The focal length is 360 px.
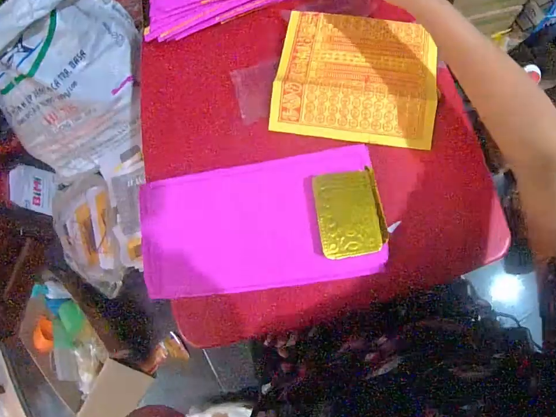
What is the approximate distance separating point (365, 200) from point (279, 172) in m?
0.108

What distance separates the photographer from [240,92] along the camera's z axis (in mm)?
459

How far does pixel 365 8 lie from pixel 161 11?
31.0 centimetres

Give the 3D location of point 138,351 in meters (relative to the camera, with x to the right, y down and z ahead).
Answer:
(-0.442, 0.416, 0.956)

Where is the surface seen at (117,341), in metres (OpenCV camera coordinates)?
(-0.507, 0.389, 0.947)

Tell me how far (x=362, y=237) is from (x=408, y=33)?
27.6 cm

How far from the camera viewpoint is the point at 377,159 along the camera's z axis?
16.42 inches

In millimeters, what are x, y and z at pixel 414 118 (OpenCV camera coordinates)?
(162, -109, 400)

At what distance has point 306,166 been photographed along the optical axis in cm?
42.0

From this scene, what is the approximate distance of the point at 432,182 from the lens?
1.293 feet

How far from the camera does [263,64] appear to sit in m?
0.459

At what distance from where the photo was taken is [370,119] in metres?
0.414

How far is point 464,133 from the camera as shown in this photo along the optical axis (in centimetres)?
39.3

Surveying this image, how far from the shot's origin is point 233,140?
1.491 feet

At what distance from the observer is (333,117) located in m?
0.424
